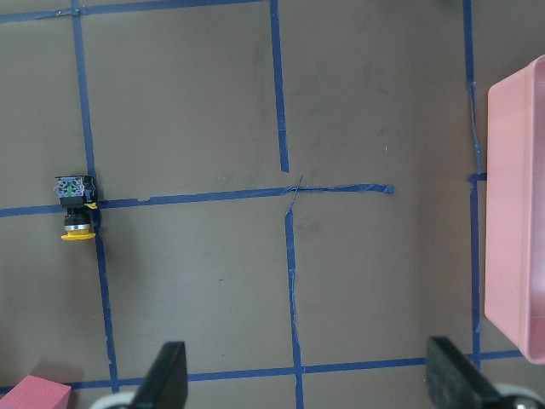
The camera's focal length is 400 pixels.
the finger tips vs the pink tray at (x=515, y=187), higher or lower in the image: lower
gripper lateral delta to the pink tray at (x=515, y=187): right: 25.1 centimetres
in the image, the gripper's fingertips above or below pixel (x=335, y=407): above
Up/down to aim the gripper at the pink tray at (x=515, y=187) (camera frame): up
